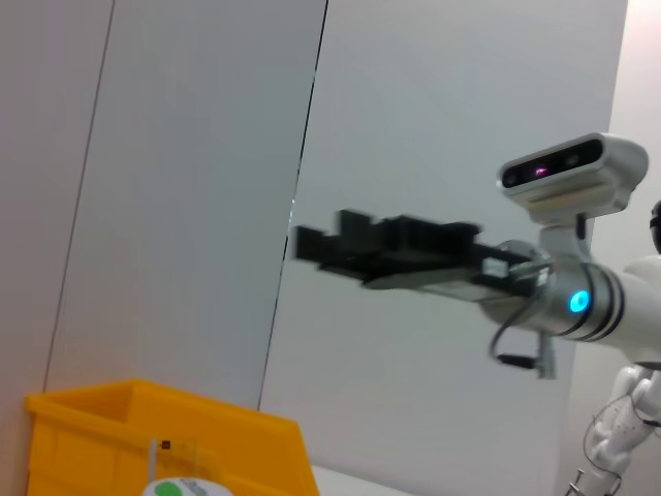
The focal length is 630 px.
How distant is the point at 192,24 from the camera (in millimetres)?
642

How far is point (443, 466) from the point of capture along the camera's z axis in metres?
0.813

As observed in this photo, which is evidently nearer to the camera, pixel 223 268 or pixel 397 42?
pixel 223 268

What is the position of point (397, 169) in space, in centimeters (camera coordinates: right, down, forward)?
(10.0, -11.1, 86.1)

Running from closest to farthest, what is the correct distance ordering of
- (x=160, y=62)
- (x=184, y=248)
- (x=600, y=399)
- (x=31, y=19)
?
(x=31, y=19), (x=160, y=62), (x=184, y=248), (x=600, y=399)

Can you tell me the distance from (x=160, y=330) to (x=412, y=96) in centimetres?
45.7

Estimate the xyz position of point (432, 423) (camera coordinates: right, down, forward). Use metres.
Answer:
(0.141, 0.224, 0.823)

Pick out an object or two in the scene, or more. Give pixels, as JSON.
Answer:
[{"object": "bottle cap", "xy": [177, 488]}]

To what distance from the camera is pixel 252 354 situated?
2.872 ft

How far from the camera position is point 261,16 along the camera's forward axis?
29.89 inches

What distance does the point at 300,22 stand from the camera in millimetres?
850

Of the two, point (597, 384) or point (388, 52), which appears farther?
point (597, 384)

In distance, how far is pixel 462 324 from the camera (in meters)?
0.819

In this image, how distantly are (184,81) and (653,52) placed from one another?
2346mm

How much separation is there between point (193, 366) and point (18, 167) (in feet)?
1.113

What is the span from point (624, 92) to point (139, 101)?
2345 millimetres

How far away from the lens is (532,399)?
2.577 feet

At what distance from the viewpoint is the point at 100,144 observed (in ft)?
1.811
